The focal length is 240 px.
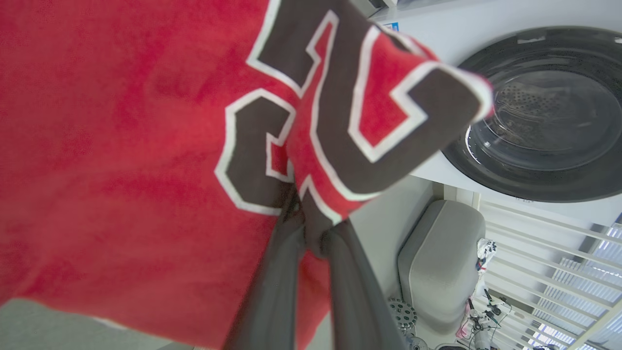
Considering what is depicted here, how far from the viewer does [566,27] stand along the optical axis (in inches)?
13.96

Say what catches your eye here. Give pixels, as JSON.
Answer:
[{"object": "grey padded seat", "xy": [440, 263]}, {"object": "garment", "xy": [121, 146]}, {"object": "door", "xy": [544, 121]}]
